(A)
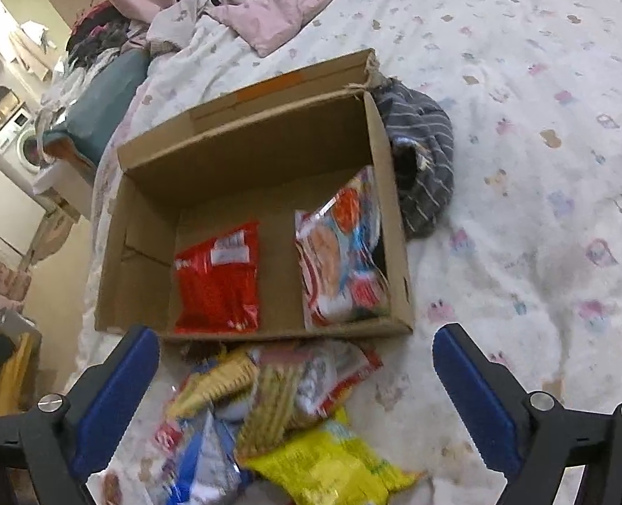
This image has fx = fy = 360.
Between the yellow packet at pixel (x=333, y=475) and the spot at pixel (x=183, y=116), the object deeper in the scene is the spot at pixel (x=183, y=116).
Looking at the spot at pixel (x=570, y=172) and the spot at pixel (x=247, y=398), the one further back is the spot at pixel (x=570, y=172).
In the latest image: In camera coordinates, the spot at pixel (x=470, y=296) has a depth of 27 centimetres.
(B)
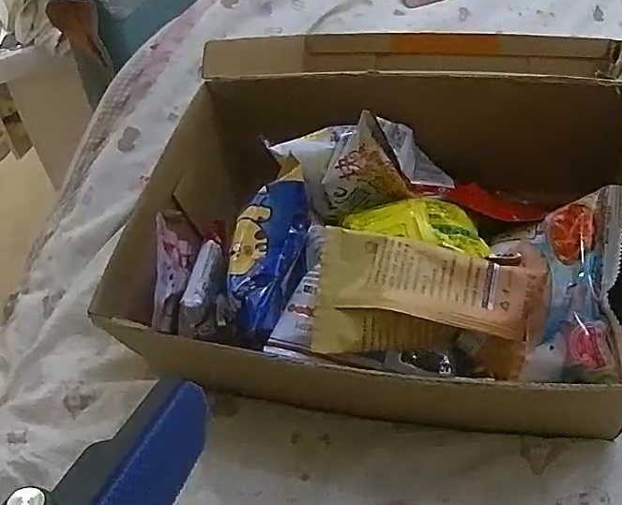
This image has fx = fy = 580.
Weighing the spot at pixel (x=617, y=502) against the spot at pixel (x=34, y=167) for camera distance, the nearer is the spot at pixel (x=617, y=502).
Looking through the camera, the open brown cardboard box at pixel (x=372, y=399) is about 28 centimetres away.
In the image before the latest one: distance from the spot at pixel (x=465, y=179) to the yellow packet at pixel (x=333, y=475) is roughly 28 centimetres
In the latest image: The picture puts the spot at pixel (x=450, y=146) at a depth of 37 centimetres.
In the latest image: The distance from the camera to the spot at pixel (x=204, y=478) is 31 centimetres.
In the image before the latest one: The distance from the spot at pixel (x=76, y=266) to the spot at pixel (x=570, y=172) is 202 centimetres.
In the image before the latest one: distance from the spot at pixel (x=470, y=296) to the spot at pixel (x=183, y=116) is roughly 45 centimetres
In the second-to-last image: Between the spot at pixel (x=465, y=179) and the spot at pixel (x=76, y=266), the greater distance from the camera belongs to the spot at pixel (x=76, y=266).
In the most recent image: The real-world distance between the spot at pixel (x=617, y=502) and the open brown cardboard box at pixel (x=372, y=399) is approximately 13 centimetres.
